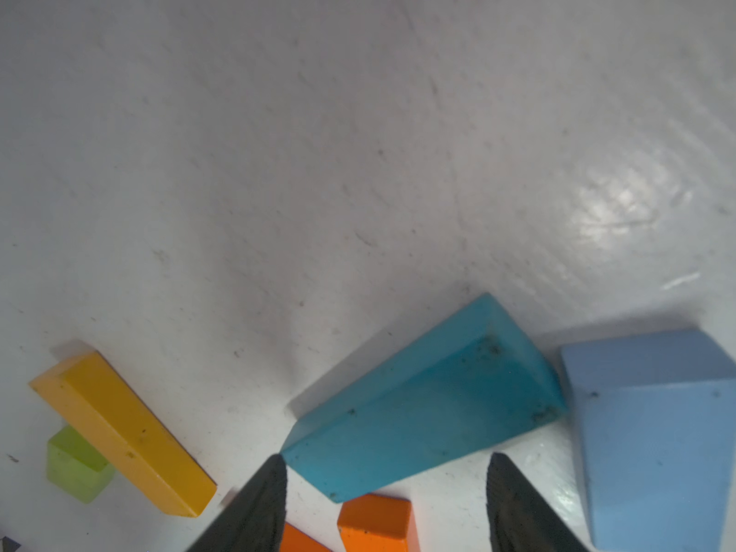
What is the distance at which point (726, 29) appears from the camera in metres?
0.047

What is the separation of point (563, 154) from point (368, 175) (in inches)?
1.49

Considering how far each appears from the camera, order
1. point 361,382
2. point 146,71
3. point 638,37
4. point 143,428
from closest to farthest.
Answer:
point 638,37 < point 146,71 < point 361,382 < point 143,428

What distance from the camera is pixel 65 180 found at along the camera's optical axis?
0.091m

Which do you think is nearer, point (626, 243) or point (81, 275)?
point (626, 243)

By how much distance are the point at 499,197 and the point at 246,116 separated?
0.189 ft

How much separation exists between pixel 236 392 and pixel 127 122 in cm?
9.1

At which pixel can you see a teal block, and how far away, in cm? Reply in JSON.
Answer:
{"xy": [424, 396], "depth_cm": 8.1}

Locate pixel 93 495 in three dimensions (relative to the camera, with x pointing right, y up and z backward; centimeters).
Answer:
(-17.0, -12.7, -18.5)

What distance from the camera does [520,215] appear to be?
6.6 cm

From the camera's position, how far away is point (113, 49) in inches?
2.76

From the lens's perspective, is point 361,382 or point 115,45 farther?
point 361,382

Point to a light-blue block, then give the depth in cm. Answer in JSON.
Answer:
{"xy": [658, 429], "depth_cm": 6.7}

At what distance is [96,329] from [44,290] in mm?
23

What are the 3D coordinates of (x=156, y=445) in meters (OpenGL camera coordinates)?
(-0.100, -0.075, -0.143)

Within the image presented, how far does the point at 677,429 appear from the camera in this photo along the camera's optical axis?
0.065 metres

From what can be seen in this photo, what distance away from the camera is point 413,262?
7.7 cm

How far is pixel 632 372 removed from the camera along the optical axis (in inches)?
2.61

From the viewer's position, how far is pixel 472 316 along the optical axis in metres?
0.075
